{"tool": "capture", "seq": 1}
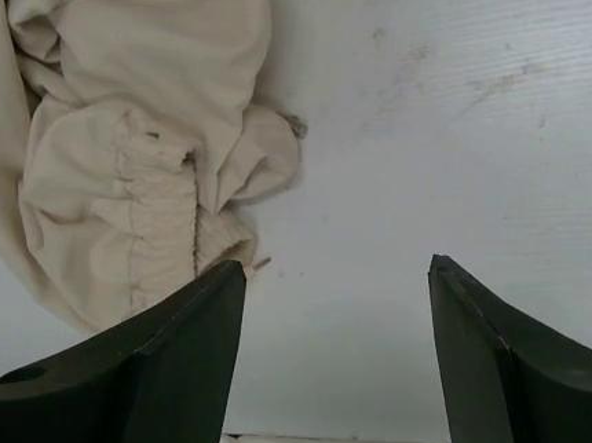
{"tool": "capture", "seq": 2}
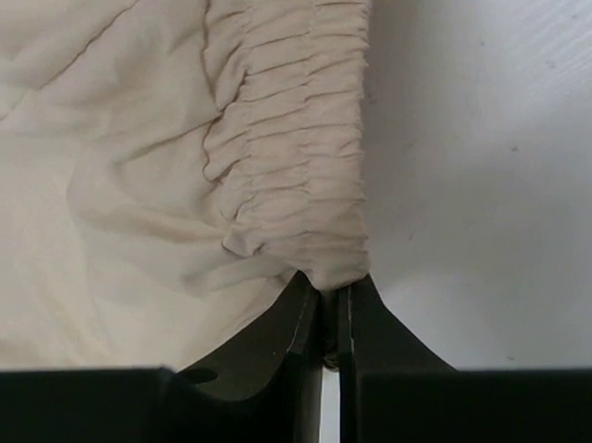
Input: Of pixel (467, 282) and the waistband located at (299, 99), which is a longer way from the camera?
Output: pixel (467, 282)
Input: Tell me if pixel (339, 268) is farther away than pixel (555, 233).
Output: Nope
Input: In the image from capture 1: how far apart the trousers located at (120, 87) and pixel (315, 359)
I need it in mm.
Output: 215
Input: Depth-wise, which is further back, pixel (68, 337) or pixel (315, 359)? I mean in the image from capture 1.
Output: pixel (68, 337)
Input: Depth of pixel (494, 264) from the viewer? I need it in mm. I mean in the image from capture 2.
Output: 216
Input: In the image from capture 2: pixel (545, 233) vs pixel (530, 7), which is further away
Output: pixel (545, 233)
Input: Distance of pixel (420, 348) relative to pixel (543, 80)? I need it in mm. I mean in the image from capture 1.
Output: 184
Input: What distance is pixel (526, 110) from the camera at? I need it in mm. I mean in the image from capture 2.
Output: 187
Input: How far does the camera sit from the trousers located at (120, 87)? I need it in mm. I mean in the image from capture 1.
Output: 337
